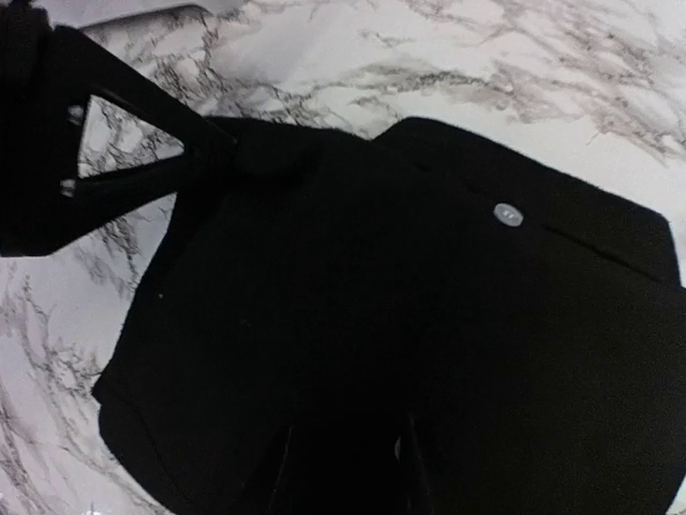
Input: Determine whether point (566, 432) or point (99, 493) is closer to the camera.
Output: It's point (566, 432).
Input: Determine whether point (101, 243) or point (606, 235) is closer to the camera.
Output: It's point (606, 235).
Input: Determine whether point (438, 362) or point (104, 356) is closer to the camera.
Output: It's point (438, 362).
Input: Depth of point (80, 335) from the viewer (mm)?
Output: I'd estimate 202 mm.
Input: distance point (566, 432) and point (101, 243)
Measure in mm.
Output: About 279 mm, straight-line.
